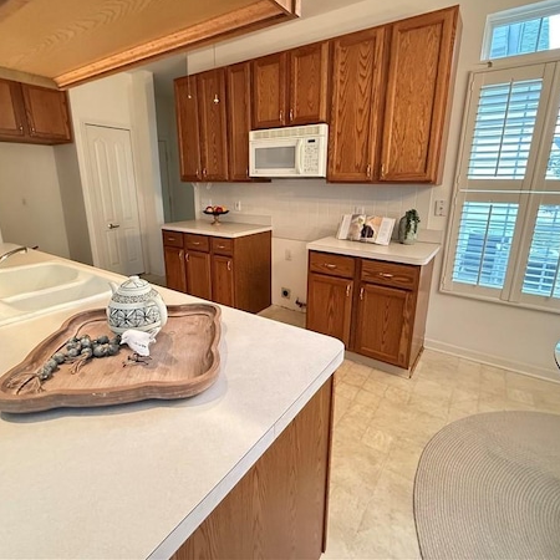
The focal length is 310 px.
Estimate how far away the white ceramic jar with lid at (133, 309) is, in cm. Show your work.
Edges: (106, 309), (167, 309)
Real size ≈ 15.4 cm
Size in pixels = 167 − 106 = 61 px
Distance = focal length × real size ÷ size in pixels = 310 × 15.4 ÷ 61 = 78.3 cm
